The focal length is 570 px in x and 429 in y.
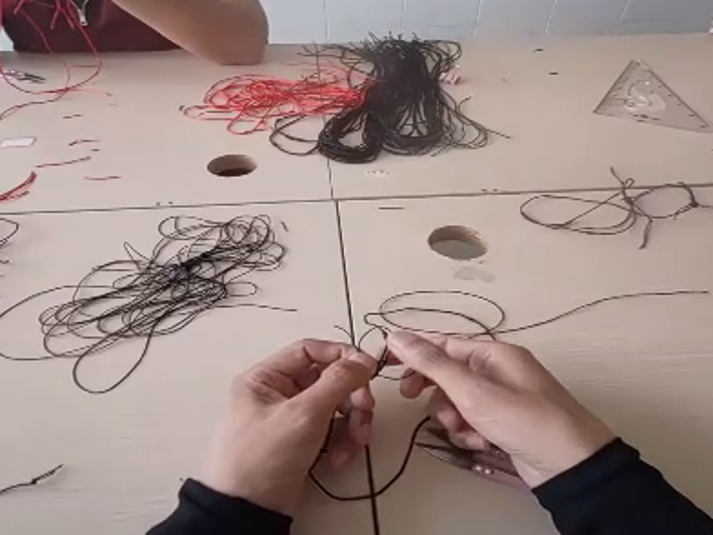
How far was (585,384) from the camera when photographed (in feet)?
1.225

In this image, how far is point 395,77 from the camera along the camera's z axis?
751 mm

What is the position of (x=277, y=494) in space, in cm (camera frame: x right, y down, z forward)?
(-3.7, 14.1, 28.6)

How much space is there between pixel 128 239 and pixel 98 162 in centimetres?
17.9

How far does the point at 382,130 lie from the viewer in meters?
0.639

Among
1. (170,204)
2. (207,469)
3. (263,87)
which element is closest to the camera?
(207,469)

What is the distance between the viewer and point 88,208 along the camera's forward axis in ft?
1.762

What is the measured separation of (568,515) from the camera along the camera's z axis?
0.276 meters

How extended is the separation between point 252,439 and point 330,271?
0.689 feet

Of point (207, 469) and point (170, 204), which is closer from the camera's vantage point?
point (207, 469)

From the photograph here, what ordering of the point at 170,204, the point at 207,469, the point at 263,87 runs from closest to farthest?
1. the point at 207,469
2. the point at 170,204
3. the point at 263,87

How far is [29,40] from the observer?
2.665 ft

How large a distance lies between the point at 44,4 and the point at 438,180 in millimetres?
603

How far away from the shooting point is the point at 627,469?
0.862 feet

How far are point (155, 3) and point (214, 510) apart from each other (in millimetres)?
742

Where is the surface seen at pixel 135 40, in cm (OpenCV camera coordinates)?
(-31.5, -43.2, 78.6)

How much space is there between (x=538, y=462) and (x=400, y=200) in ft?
1.110

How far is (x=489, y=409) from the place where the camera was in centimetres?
28.7

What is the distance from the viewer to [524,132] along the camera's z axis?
0.637 metres

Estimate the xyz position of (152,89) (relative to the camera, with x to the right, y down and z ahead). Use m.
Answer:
(-0.268, -0.312, 0.730)

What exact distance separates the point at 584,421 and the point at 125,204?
0.456 meters
